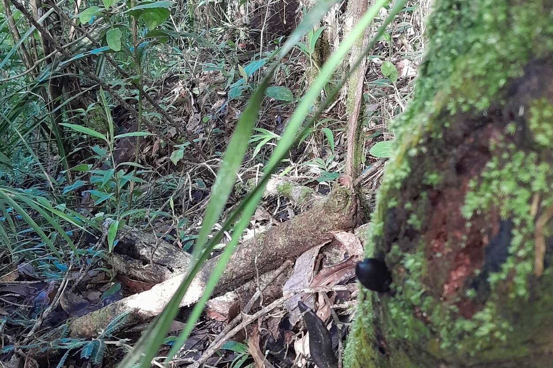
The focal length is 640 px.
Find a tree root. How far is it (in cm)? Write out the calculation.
Pixel: (237, 265)
Edges: (71, 335), (357, 208)
Size in pixels = √((357 - 71)² + (335 - 208)²) = 313 px
Actual size ≈ 53.6 cm
Distance = focal length · actual size / size in pixels = 640 · 53.6 / 313 = 109.6 cm
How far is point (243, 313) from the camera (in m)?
0.98
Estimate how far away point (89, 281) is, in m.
1.24
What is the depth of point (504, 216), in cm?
46.6
